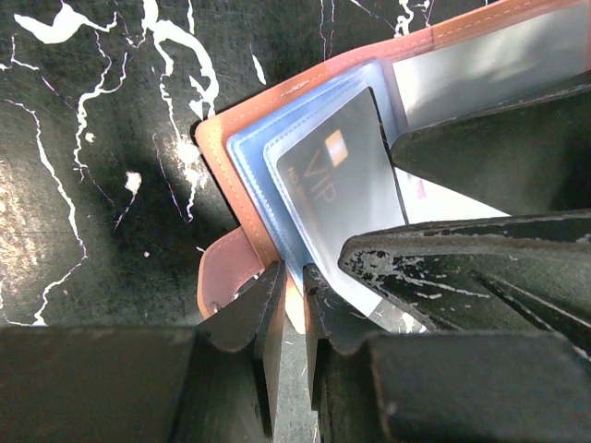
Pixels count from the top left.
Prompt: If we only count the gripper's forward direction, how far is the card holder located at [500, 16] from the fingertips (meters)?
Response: 0.055

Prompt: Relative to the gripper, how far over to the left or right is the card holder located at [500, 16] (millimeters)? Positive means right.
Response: 73

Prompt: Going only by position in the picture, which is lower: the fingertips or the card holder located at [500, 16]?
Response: the fingertips

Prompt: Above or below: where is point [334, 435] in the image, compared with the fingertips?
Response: below

